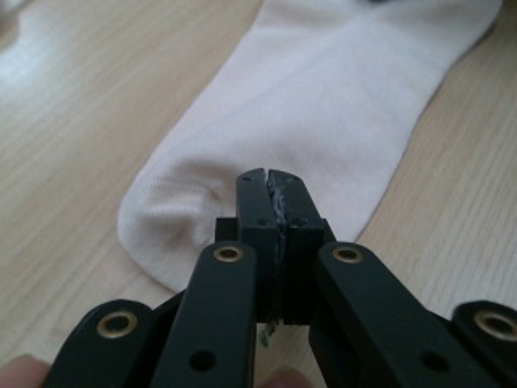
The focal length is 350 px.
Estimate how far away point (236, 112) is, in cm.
13.0
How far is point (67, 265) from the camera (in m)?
0.106
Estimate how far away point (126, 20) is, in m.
0.157
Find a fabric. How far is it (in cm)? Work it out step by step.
Position in the image: (307, 109)
Edges: (225, 63), (387, 184)
Span in the image = sqrt((387 - 225)**2 + (184 - 63)**2) = 202 px
Physical span ~ 7.9 cm
Distance = focal length * physical span / span in the image = 350 * 7.9 / 202 = 13.7 cm
